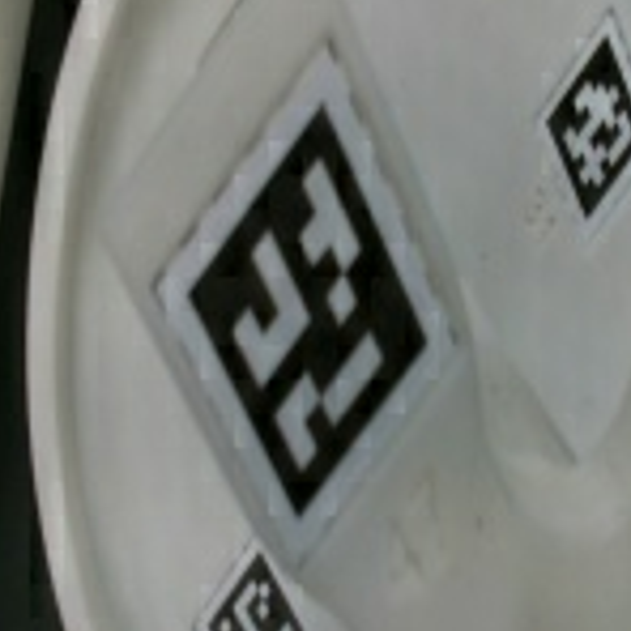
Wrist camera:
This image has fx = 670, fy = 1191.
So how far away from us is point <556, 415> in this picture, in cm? 19.0
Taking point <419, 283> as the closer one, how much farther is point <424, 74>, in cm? 10.1
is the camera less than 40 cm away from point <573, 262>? yes
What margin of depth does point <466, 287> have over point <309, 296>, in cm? 10.8
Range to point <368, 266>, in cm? 7.7
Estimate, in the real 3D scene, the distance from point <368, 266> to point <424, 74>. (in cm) 11.0
